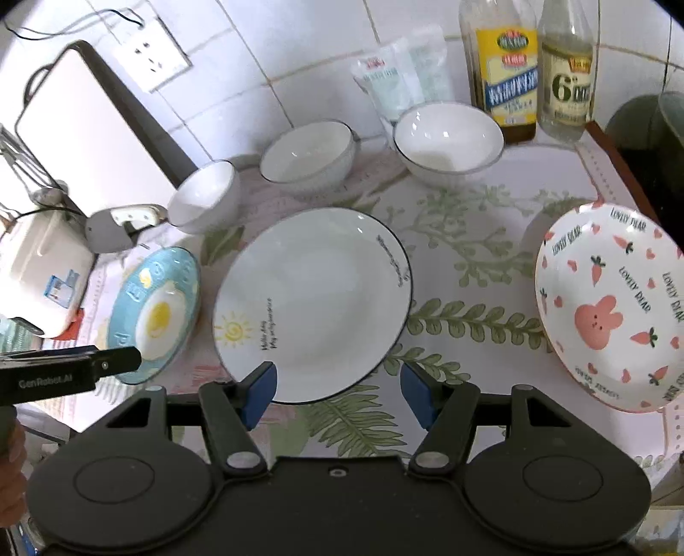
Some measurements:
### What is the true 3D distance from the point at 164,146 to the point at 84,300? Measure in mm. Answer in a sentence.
As the crow flies, the point at 164,146 to the point at 84,300 is 363 millimeters.

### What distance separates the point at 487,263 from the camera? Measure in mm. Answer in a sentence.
Measured from the camera, the point at 487,263 is 277 millimeters away.

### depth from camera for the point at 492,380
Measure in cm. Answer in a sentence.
The range from the camera to the point at 492,380 is 23.1 centimeters.

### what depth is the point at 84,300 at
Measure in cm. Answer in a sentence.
In this image, the depth of the point at 84,300 is roughly 51.0 centimeters.

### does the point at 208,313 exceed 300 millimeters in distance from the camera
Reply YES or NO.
YES.

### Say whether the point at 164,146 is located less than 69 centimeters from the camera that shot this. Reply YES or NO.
YES.

